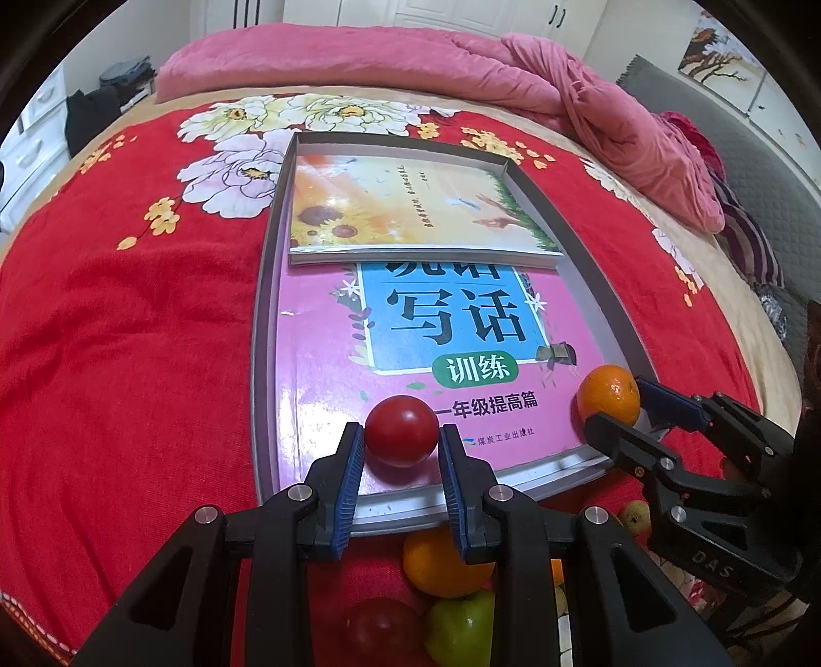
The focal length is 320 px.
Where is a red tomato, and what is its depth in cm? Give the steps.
Pixel: (400, 429)
Edges: (375, 406), (427, 457)
Span in the image = sqrt((427 - 375)**2 + (457 - 406)**2) = 73 px
True span ~ 2.8 cm
Distance from the camera = focal length * true span / span in the image = 320 * 2.8 / 73 = 12.3 cm
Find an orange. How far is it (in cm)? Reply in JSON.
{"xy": [608, 390], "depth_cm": 14.3}
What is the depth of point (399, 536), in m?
0.121
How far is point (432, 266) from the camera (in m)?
0.199
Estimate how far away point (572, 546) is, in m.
0.062
